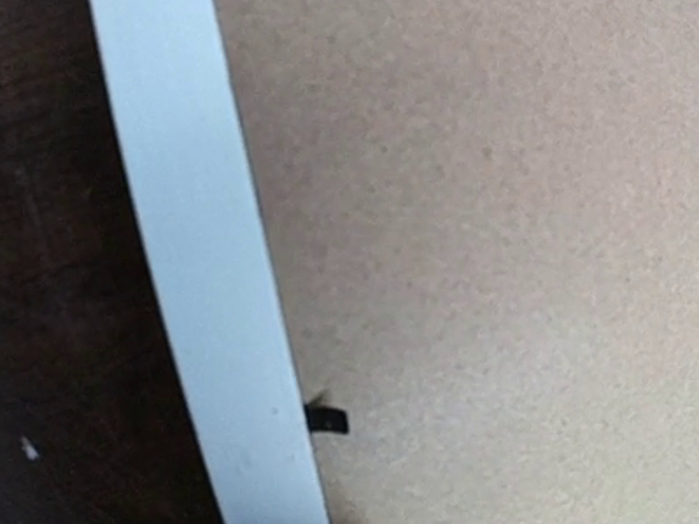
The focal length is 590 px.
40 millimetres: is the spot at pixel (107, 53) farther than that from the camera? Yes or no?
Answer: yes
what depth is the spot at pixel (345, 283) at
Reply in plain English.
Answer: The range from the camera to the spot at pixel (345, 283) is 88 millimetres.
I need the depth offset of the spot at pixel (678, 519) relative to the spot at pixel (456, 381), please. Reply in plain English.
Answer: Relative to the camera, the spot at pixel (678, 519) is deeper than the spot at pixel (456, 381) by 26 millimetres.
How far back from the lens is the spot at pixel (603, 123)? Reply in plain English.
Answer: The spot at pixel (603, 123) has a depth from the camera of 98 millimetres.
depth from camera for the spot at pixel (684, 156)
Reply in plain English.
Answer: The spot at pixel (684, 156) lies at roughly 105 millimetres from the camera.
